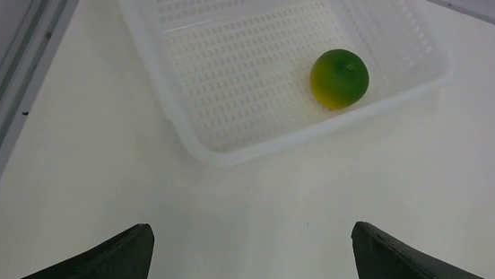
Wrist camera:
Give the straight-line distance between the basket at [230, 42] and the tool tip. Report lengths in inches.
15.4 in
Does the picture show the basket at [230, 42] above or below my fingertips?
above
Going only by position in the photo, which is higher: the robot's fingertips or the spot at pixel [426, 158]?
the spot at pixel [426, 158]
